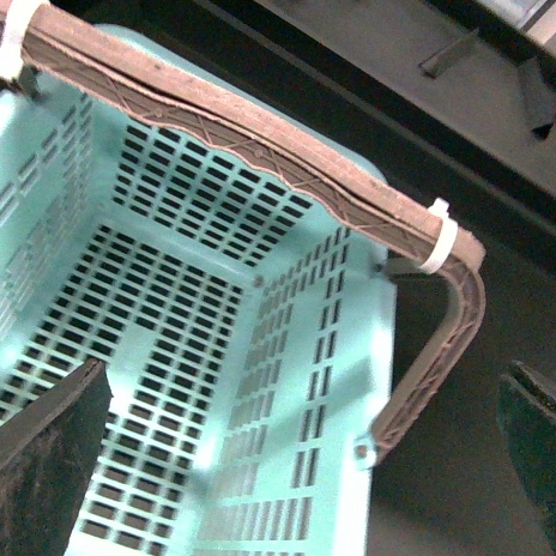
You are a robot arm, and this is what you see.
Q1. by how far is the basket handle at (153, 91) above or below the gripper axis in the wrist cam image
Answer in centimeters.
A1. 3.5 cm up

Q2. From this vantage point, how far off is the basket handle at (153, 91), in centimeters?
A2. Approx. 20.5 cm

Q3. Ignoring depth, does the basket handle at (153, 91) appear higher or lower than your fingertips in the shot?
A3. Higher

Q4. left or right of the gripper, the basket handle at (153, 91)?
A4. Left

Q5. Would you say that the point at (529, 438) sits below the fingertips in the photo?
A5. Yes

